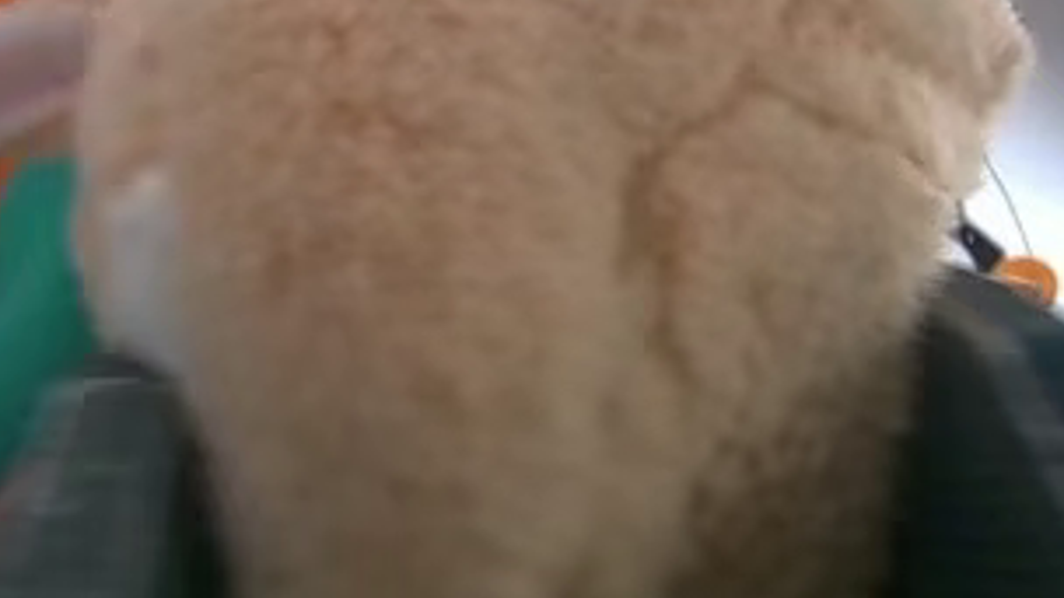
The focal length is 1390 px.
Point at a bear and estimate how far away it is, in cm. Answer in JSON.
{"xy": [523, 351], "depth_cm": 7.4}
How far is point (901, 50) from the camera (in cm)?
8.9
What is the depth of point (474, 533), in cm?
7.5
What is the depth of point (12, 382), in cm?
9.9
